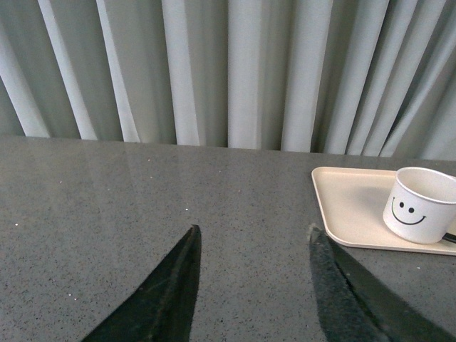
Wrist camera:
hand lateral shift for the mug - Right by 25.9 centimeters.
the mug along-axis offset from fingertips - 23.6 centimeters.
